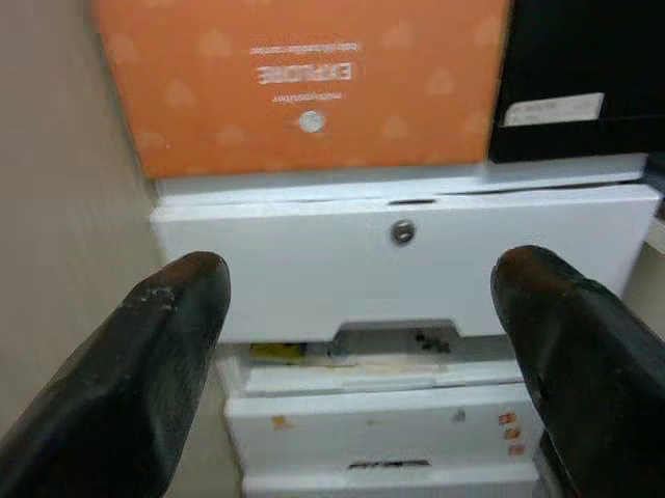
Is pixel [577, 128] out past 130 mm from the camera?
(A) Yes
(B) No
(A)
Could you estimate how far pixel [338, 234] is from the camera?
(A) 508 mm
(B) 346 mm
(B)
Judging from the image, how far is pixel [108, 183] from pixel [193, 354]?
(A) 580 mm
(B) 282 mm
(B)
